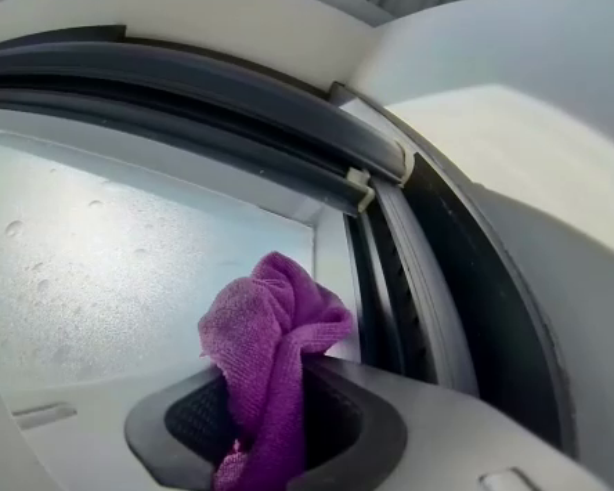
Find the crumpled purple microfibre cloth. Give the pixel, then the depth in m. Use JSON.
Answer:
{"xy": [274, 346], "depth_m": 0.090}

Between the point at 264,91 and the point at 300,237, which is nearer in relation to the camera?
the point at 264,91

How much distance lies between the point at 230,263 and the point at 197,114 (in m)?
0.120

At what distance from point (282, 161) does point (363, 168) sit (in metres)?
0.070

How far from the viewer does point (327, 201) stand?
164mm

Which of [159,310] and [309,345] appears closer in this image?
[309,345]

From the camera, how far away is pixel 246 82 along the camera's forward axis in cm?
13.2

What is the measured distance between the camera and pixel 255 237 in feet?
0.626

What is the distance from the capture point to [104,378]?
0.085 m

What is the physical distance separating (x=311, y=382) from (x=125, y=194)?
0.205 m

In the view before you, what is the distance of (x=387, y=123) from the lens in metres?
0.284

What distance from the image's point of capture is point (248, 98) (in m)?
0.134

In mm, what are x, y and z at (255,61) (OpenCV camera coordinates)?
(-166, -683, 612)

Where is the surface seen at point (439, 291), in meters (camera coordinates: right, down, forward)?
(0.082, 0.027, 0.120)

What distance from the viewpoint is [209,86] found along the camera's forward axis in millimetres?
122

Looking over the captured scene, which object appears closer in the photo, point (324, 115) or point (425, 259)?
point (425, 259)

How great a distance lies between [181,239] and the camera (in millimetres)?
152

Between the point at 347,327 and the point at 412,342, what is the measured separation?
0.038 meters
